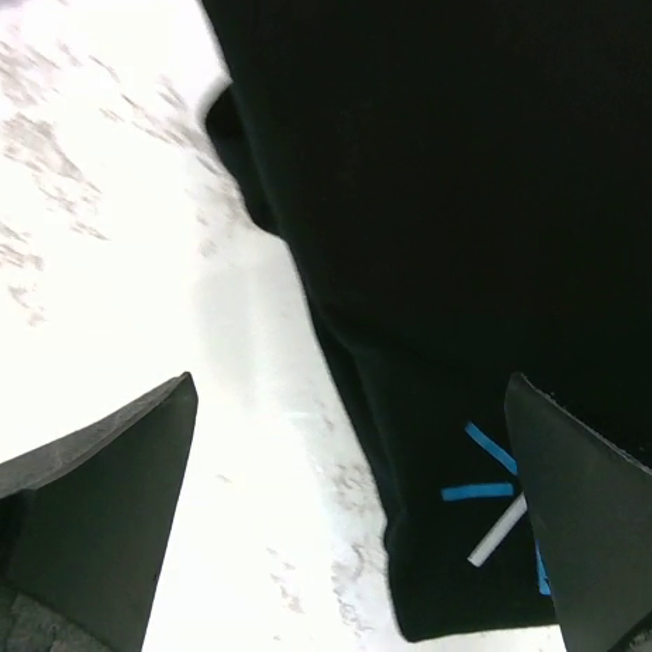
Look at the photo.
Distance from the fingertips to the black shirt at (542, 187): 82 millimetres.
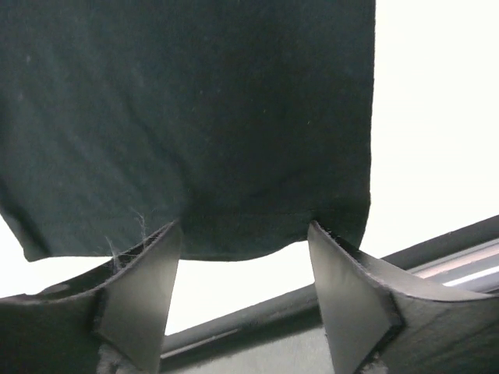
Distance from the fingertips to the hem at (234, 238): 10 millimetres.
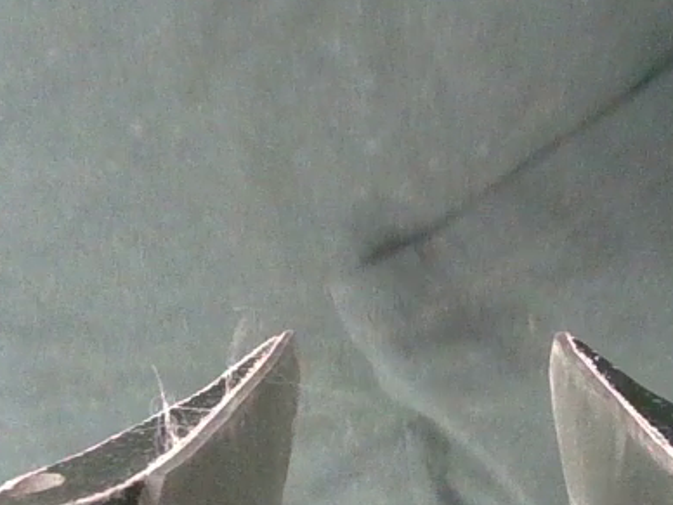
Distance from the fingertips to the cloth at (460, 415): 65 millimetres.
